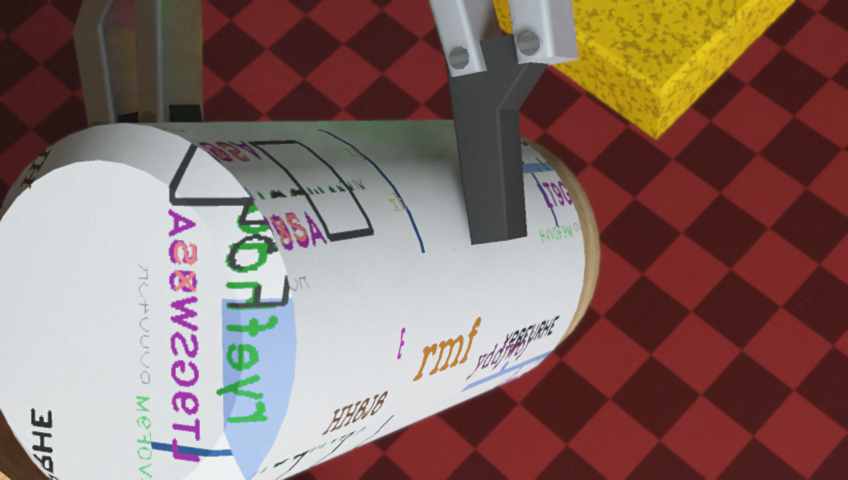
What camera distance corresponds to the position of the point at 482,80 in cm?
26.4

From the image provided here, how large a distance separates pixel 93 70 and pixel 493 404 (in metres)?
0.944

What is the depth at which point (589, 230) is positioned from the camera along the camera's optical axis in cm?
33.5

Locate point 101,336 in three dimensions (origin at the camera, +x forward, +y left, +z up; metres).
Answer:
(0.222, 0.053, -0.016)

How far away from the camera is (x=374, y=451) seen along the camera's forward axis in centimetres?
121.1

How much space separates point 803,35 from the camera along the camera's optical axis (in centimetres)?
137.4

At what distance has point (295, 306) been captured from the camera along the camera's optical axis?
0.692 ft

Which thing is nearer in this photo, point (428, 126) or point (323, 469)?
point (428, 126)

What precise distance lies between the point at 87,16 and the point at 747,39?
25.2cm

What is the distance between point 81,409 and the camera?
0.738ft

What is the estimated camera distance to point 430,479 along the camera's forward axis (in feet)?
3.919

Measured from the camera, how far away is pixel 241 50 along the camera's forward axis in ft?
4.683

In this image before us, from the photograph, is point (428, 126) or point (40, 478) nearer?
point (428, 126)

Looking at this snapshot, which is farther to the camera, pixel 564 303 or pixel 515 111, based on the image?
pixel 564 303

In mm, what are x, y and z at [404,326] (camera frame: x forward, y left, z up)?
(243, 4, -16)

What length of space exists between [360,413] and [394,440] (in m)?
0.986

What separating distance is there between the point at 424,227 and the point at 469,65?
0.034 meters
